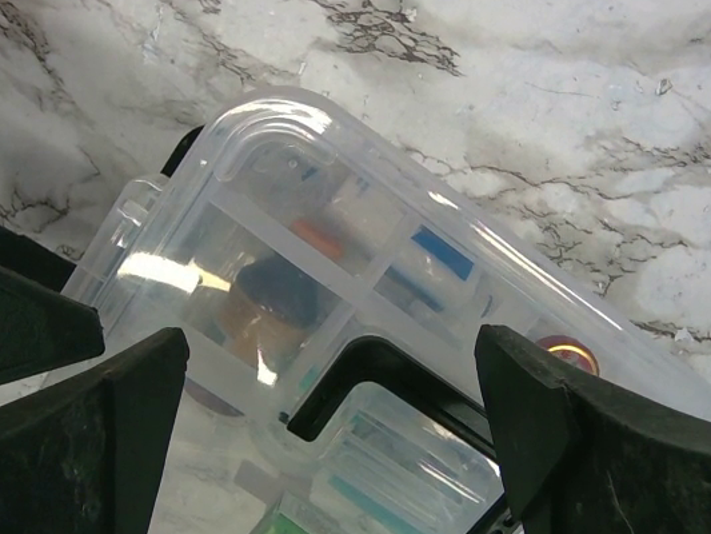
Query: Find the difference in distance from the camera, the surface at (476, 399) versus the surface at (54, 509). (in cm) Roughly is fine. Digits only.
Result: 8
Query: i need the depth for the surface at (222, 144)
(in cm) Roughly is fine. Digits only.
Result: 14
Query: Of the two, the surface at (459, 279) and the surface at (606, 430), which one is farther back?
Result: surface at (459, 279)
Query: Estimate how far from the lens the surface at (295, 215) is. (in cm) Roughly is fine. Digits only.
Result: 15
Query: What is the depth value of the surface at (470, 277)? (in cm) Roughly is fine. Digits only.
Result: 15
